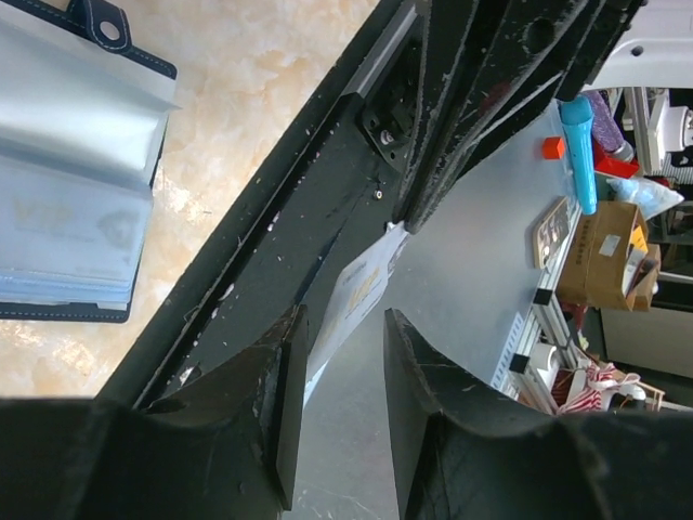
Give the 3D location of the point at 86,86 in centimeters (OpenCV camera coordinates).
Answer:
(-13.5, -9.0, 23.8)

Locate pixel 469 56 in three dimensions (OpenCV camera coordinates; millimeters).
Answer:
(38, -63, 146)

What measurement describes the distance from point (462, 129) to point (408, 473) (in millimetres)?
110

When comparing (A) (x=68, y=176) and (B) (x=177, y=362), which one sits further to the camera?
(B) (x=177, y=362)

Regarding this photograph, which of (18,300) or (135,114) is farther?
(135,114)

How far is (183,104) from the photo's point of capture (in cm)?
29.3

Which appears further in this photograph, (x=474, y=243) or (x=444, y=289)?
(x=474, y=243)

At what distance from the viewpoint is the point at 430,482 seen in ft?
0.215

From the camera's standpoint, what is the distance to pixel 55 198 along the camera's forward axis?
23.3 cm

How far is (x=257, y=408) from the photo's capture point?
0.242 feet

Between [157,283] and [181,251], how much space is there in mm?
25

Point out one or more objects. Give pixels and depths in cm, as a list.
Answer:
- blue card holder (27, 195): 22.4 cm
- credit card (360, 287): 17.6 cm

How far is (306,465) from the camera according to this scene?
408 millimetres

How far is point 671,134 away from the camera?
3.905 feet

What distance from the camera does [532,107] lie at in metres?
0.187

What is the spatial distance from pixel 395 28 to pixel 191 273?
29.6 cm

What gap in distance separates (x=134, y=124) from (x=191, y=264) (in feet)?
0.321

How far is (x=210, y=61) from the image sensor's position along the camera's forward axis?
30.3 cm
